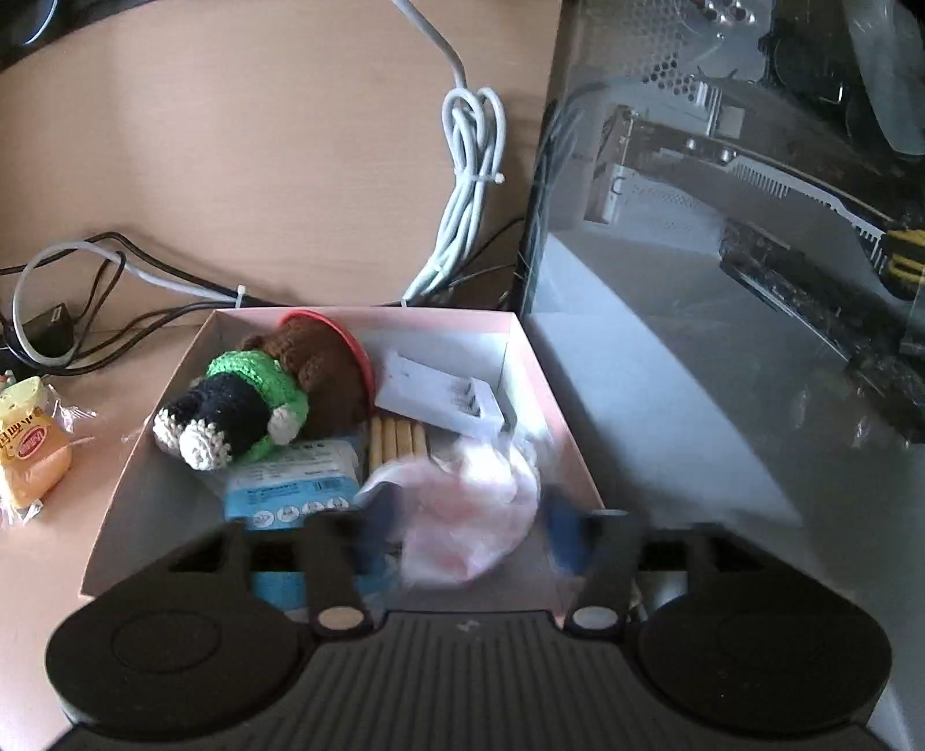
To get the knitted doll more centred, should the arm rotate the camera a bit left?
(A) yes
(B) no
A
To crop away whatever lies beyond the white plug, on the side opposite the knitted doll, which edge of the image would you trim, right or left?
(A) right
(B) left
A
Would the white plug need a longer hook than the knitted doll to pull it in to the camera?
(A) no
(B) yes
B
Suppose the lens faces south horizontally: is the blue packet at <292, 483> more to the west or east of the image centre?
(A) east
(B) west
A
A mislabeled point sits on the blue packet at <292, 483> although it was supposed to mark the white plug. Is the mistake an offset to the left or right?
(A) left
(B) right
A
